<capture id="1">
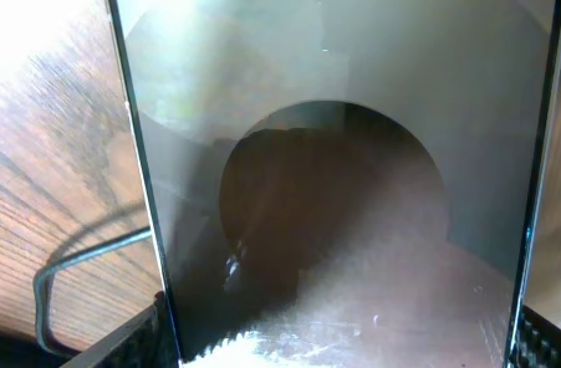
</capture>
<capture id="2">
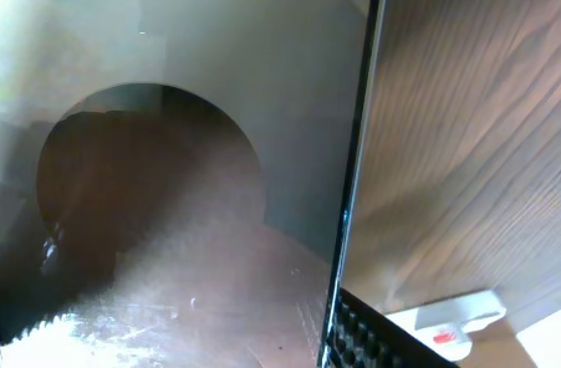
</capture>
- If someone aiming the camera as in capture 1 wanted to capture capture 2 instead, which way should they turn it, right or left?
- right
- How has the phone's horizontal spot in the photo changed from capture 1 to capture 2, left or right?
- left
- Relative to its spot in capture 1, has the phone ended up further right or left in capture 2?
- left
